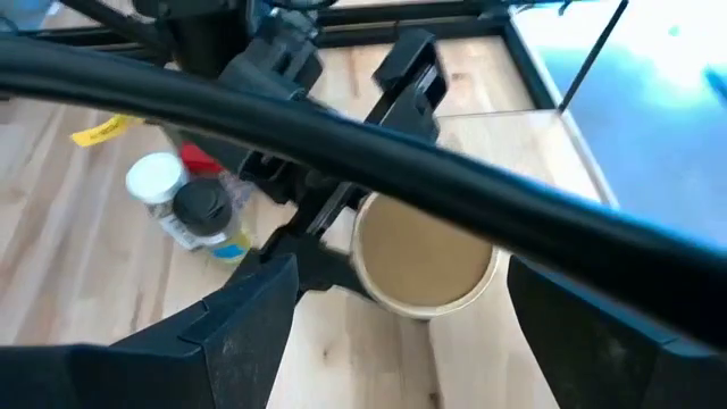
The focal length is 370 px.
Query: how far away is the tan lid from the camera in this shot
Result: Roughly 6.3 inches.
